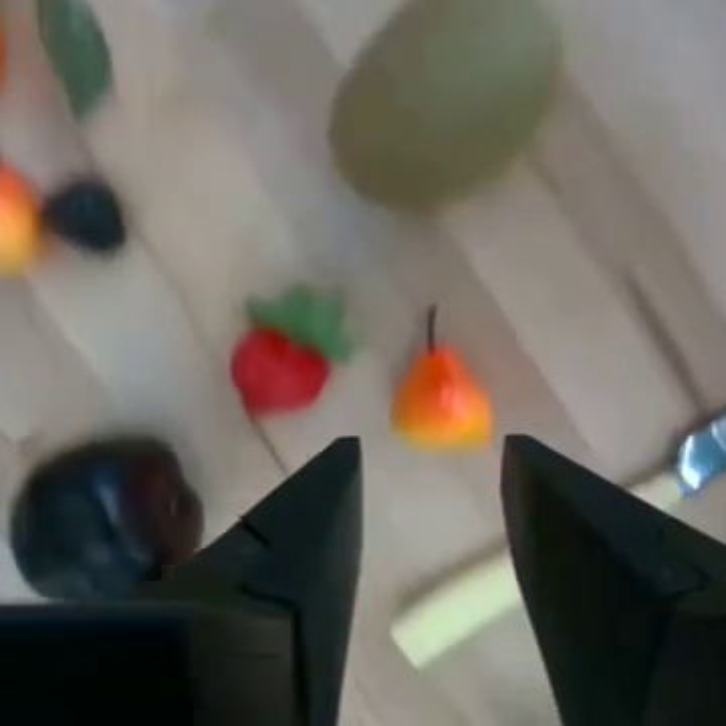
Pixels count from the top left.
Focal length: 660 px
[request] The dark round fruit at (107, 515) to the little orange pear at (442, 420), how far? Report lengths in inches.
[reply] 4 inches
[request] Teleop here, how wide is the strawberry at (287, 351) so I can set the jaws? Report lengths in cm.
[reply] 4 centimeters
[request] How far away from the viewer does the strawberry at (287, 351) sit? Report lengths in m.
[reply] 0.21 meters
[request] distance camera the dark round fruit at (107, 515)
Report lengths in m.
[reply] 0.19 meters
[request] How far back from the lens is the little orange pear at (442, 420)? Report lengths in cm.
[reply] 20 centimeters
